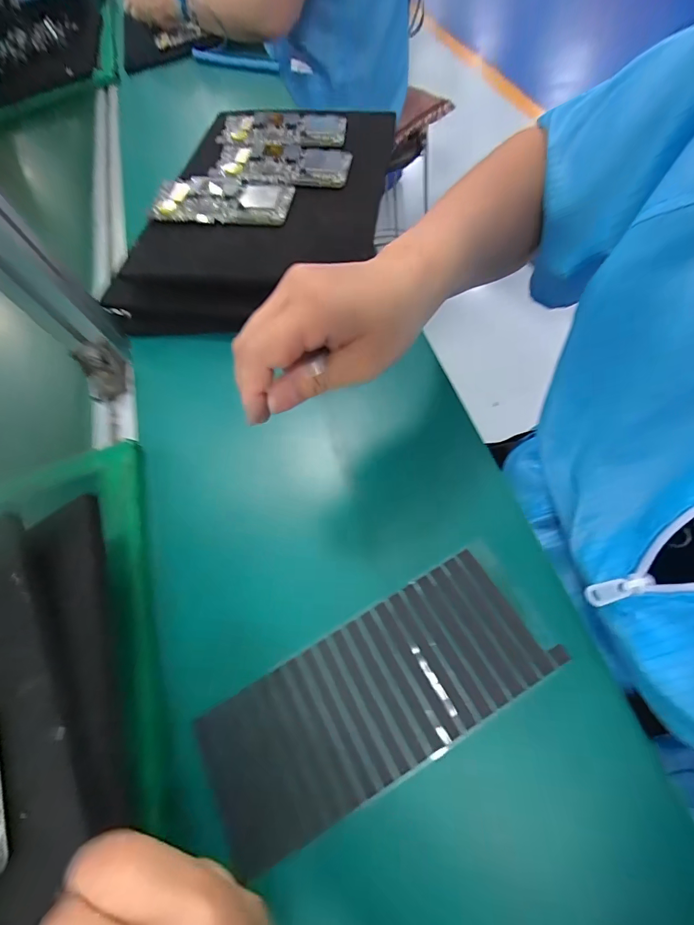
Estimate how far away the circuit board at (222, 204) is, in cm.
41.5
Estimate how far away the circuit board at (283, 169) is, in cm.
44.7
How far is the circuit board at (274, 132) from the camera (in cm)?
48.1
